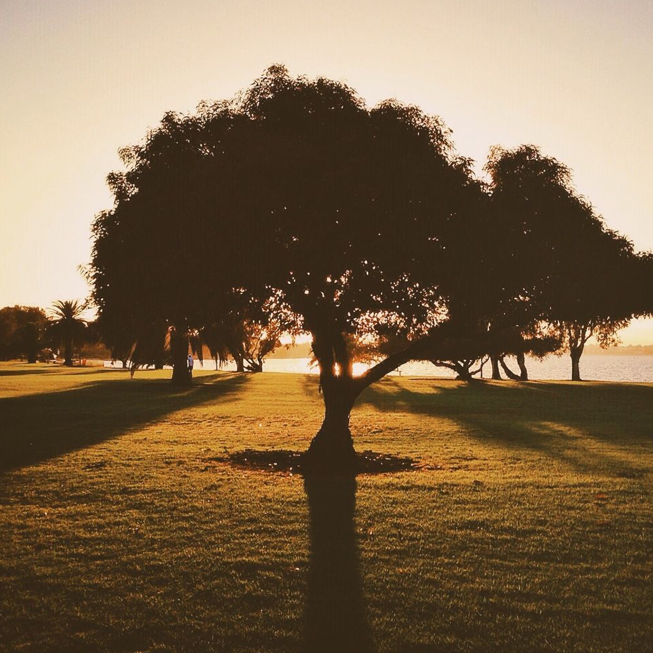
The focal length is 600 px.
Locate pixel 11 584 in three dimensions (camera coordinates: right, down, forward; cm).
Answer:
(-397, 325, 791)

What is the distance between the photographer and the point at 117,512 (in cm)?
1134

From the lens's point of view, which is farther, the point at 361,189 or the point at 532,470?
the point at 532,470

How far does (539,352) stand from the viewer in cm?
6488

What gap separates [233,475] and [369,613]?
8311mm

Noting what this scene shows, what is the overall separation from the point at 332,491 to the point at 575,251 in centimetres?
856

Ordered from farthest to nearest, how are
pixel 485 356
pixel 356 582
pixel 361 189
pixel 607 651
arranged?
pixel 485 356 > pixel 361 189 > pixel 356 582 > pixel 607 651

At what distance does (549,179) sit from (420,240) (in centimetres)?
453

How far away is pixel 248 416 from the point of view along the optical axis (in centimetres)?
2833

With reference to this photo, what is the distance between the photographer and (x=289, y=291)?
600 inches

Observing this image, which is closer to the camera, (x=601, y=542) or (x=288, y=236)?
(x=601, y=542)

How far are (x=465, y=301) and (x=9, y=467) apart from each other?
1224cm

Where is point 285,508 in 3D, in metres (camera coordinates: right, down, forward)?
(-0.77, 3.45, 11.66)

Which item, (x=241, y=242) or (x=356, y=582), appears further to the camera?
(x=241, y=242)

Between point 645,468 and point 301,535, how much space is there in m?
10.5

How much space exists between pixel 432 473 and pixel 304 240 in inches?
264

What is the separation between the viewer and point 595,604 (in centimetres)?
716

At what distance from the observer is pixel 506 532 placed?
10010 mm

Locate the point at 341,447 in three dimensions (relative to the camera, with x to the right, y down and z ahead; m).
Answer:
(0.44, 3.31, 16.84)

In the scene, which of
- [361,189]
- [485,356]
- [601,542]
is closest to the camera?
[601,542]

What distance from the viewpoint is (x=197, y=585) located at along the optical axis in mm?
7836

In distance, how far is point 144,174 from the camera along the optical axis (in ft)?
51.2

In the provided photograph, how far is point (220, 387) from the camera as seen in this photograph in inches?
1868
